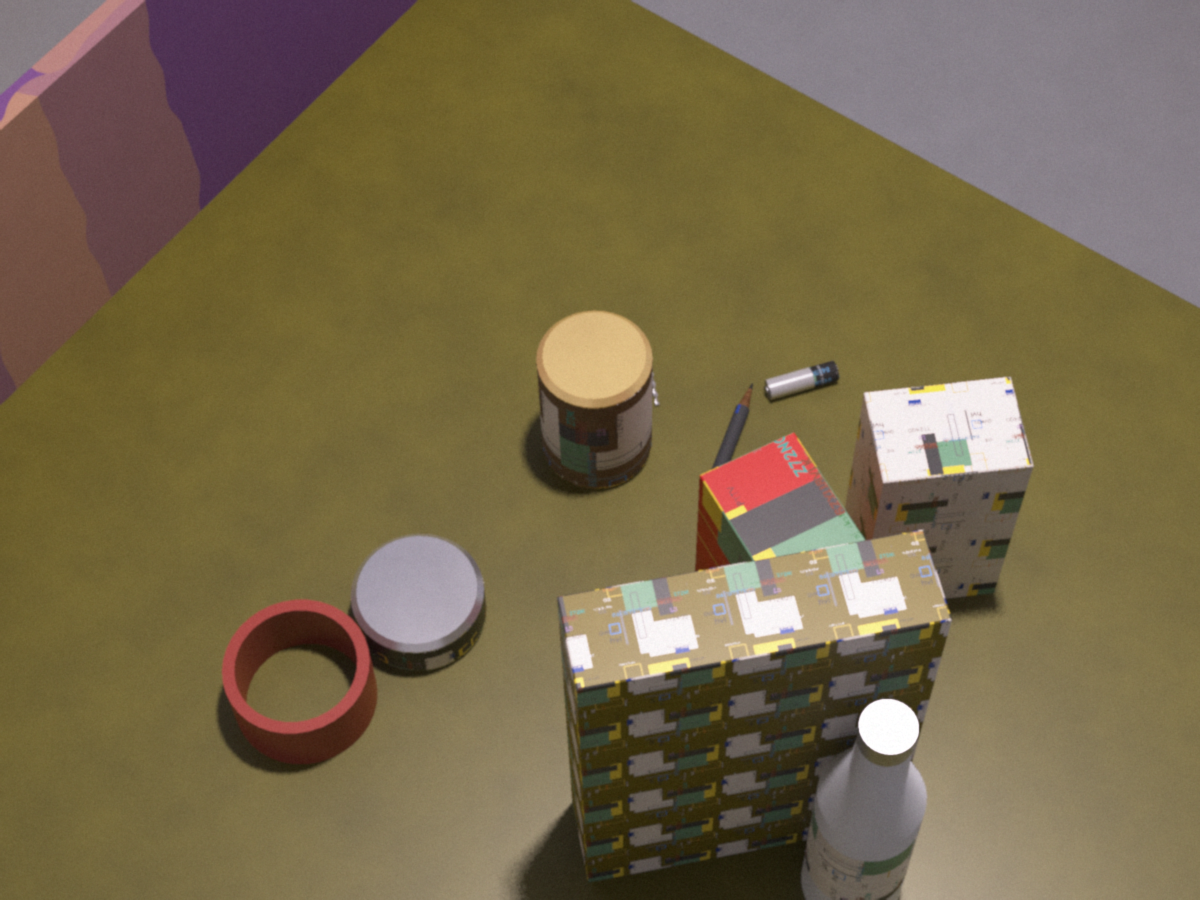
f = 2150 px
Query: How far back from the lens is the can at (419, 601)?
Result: 1.36m
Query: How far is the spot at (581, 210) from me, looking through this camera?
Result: 1.56m
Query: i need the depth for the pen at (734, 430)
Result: 1.45m
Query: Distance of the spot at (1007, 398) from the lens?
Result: 1.28m
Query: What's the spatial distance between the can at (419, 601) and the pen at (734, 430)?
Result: 0.25m
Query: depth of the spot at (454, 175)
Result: 1.58m
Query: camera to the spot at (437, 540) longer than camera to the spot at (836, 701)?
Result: yes
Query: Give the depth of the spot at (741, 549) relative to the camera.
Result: 1.24m
